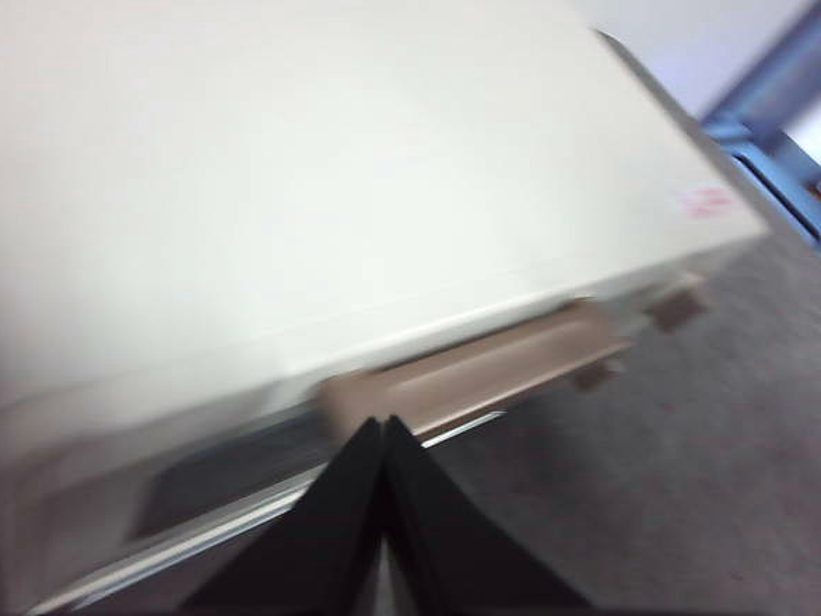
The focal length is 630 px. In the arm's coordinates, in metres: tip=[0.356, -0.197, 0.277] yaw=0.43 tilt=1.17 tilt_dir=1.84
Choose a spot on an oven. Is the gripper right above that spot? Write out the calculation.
Oven: at (274, 156)
Where the gripper would land: (325, 524)
Error right in the image: about -0.030 m
Error up in the image: about 0.120 m
Image right, in the arm's axes = (cos(yaw), sin(yaw)) = (cos(0.43), sin(0.43)) = (0.909, 0.417)
Image up, in the arm's axes = (-sin(yaw), cos(yaw)) = (-0.417, 0.909)
Move = error right * image right + error up * image up = -0.030 * (0.909, 0.417) + 0.120 * (-0.417, 0.909) = (-0.077, 0.097) m
New position = tip + move = (0.356, -0.197) + (-0.077, 0.097) = (0.279, -0.100) m
Distance to move = sqrt((-0.077)^2 + 0.097^2) = 0.124 m
Lined up (within 0.02 m)? 0.124 >= 0.02, so no
